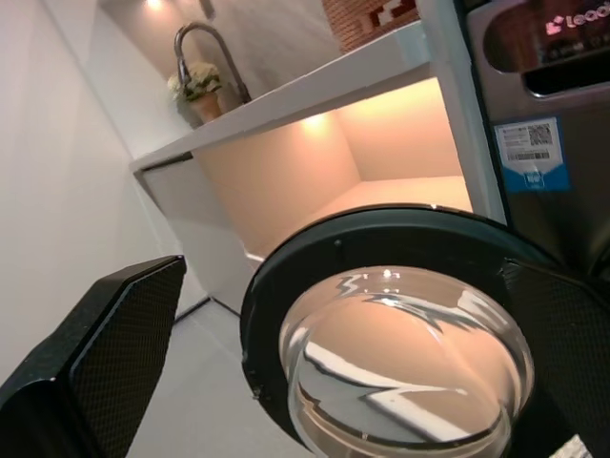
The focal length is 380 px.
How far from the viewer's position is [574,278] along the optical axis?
80mm

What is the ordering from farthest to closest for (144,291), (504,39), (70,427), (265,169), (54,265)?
(54,265) → (265,169) → (504,39) → (144,291) → (70,427)

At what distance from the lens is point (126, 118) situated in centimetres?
150.9

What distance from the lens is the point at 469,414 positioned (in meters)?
0.396

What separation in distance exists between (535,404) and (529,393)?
0.63 inches

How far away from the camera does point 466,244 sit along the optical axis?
360mm

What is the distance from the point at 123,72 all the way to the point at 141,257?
0.762 m

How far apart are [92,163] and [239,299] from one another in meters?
0.797

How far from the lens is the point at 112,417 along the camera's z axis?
2.75 inches

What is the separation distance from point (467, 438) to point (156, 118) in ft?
5.188

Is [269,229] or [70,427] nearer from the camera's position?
[70,427]

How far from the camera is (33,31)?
51.74 inches

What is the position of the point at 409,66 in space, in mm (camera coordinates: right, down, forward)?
(102, -161, 358)

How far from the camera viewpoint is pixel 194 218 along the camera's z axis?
128.8cm

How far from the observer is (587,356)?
0.251 ft

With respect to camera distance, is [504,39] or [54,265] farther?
[54,265]

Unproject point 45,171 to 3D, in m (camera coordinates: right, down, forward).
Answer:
(-0.974, -0.234, 1.389)

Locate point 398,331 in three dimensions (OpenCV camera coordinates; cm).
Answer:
(9.7, 10.1, 38.2)

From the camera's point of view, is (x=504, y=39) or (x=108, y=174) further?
(x=108, y=174)

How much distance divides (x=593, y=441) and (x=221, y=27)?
4.944ft

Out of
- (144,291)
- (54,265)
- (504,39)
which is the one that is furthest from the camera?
(54,265)

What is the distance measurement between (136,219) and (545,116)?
1.555 m

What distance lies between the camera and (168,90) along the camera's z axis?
5.174ft
